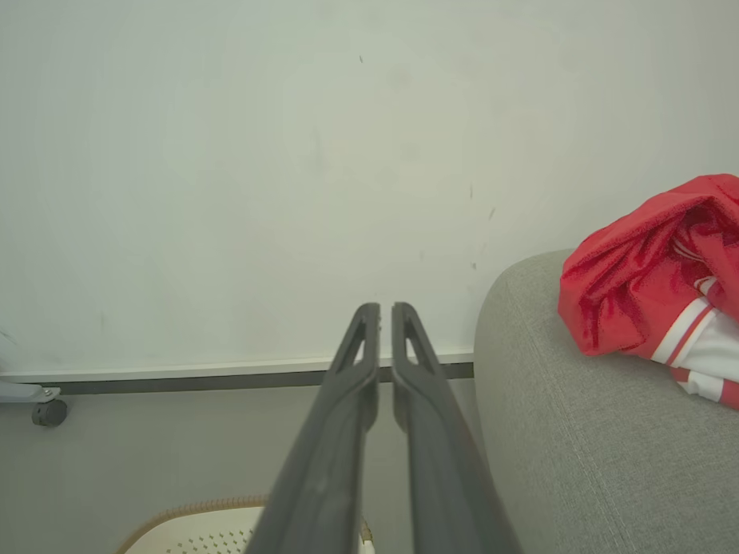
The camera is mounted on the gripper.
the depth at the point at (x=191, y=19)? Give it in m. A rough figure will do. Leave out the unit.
0.57
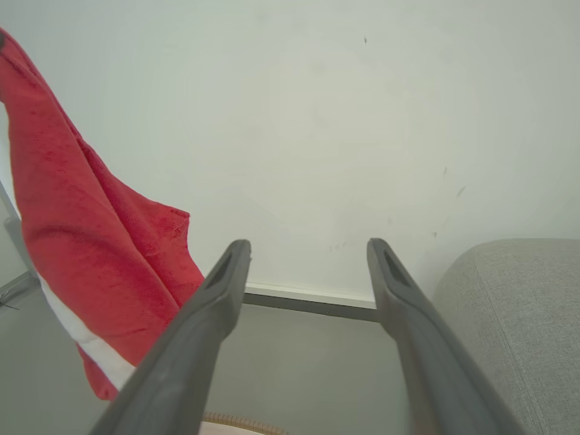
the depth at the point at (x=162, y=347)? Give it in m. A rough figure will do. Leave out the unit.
0.07
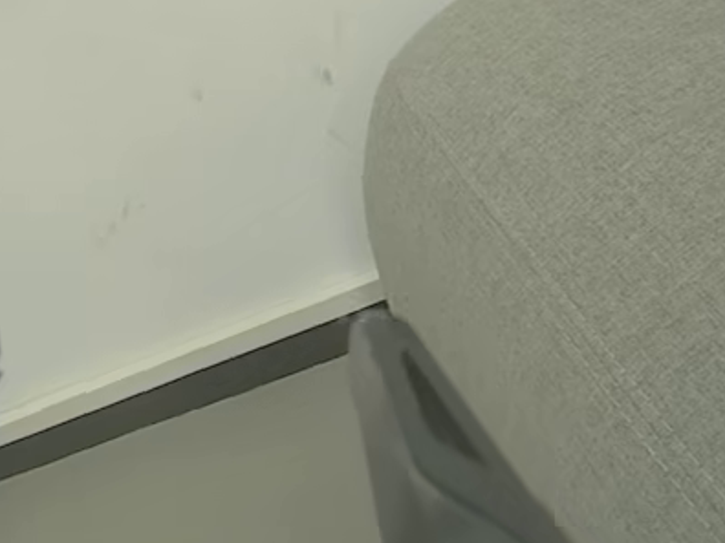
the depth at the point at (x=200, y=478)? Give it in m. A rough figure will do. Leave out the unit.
0.73
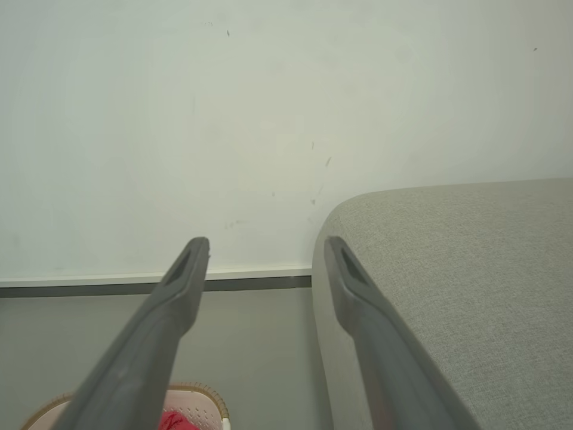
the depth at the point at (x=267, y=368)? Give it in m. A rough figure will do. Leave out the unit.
0.57
